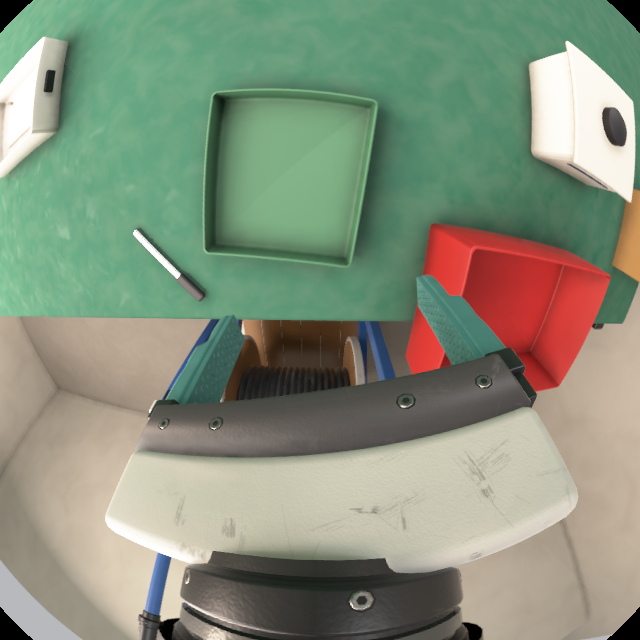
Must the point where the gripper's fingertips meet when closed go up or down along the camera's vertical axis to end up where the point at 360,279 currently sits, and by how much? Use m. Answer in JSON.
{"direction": "up", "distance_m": 0.053}

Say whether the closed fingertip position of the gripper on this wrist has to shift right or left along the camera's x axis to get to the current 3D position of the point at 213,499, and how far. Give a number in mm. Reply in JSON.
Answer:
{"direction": "left", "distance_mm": 26}

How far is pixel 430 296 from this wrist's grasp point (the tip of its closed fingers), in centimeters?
6.1

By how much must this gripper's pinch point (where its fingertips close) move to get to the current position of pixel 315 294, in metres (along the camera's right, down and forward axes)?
(-0.010, -0.032, 0.235)

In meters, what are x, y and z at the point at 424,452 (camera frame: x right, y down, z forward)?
(0.021, 0.026, 0.044)

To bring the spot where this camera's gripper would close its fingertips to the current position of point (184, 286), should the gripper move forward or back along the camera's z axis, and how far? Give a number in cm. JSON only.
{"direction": "forward", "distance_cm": 21.6}

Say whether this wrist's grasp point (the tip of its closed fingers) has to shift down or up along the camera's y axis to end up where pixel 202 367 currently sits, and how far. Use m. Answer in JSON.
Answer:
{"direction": "down", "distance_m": 0.029}

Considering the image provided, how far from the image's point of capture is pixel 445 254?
284 millimetres

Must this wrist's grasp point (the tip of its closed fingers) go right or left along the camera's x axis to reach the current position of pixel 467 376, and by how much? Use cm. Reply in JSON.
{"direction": "right", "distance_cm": 3.4}

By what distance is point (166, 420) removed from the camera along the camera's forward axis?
2.65 inches

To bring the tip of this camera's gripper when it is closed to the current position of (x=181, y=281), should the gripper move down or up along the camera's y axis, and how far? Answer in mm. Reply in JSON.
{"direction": "up", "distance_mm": 54}

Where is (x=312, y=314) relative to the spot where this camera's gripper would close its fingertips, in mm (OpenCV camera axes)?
(-15, -3, 253)

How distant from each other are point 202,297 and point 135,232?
0.522ft

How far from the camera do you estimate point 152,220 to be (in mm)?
321

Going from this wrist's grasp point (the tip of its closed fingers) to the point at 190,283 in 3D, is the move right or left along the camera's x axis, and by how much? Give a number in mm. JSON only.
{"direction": "left", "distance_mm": 206}

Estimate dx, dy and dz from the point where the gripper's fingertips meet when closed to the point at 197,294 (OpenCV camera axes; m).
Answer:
(-0.196, -0.034, 0.224)

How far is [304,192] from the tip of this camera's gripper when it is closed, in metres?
0.222

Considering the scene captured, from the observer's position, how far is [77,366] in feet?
5.115
